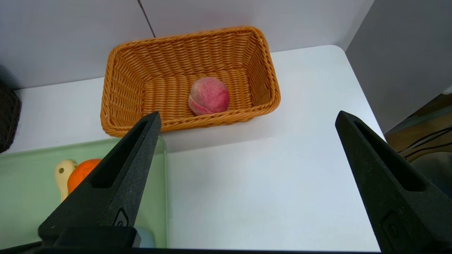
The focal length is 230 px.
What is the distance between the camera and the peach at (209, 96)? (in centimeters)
Approximately 38.4 centimeters
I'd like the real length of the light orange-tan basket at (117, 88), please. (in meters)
Approximately 0.296 meters
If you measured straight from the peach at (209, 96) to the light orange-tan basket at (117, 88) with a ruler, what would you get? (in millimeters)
Approximately 172 millimeters
